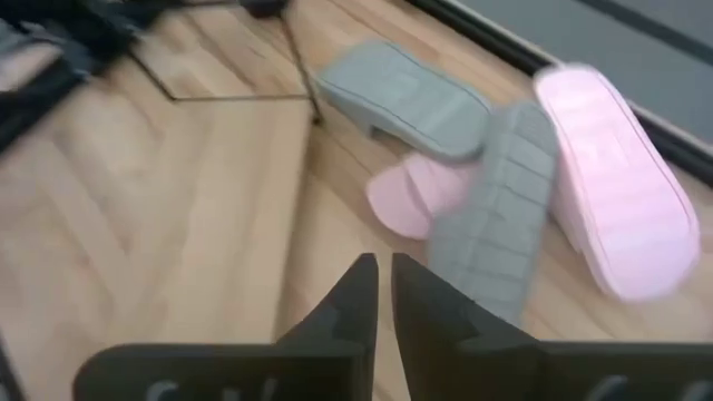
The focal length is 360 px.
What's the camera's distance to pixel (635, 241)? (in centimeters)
about 32 cm
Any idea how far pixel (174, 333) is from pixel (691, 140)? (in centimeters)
about 58 cm
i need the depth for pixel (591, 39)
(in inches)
about 52 in
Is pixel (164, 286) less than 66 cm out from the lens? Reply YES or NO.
YES
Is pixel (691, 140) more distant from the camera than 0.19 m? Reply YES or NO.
YES
